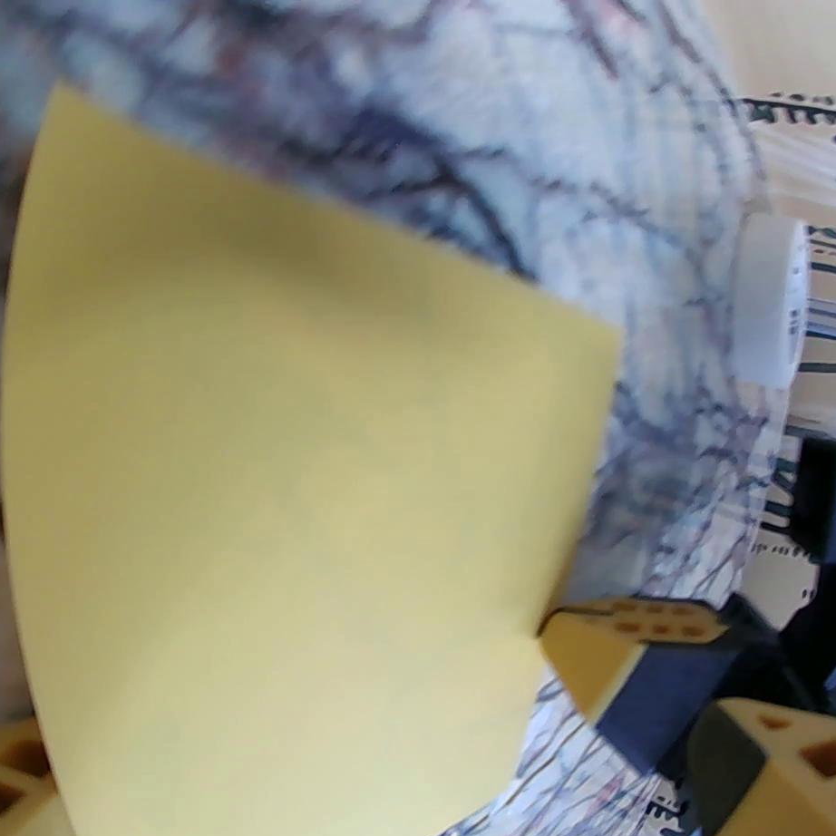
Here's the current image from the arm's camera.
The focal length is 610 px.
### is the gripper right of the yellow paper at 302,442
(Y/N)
Y

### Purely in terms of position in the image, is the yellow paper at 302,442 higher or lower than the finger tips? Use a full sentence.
In the image, the yellow paper at 302,442 appears higher than the finger tips.

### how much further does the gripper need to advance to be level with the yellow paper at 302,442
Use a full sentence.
The forward distance from the fingertips along the approach axis to the yellow paper at 302,442 is 40 mm.

